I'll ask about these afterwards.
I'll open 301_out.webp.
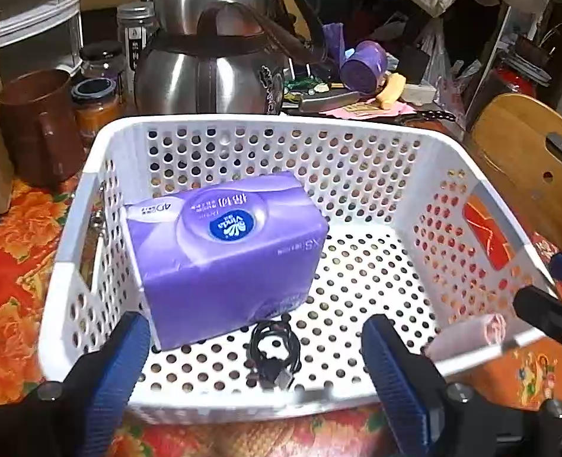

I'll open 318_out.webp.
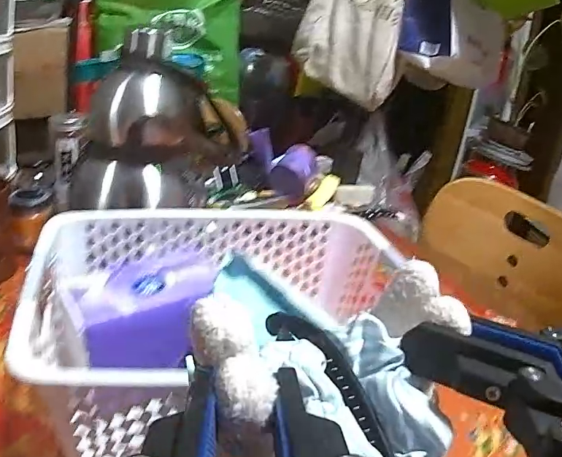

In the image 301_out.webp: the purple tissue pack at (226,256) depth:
19.7 cm
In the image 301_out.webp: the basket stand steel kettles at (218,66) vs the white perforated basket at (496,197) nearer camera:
the white perforated basket
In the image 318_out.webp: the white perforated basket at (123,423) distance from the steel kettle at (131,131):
29.6 cm
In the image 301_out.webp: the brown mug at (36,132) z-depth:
29.2 cm
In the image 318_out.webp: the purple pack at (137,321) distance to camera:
28.9 cm
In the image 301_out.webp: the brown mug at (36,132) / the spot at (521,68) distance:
216.3 cm
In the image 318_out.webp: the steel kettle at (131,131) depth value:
42.9 cm
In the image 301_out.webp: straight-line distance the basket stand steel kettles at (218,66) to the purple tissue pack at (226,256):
19.8 cm
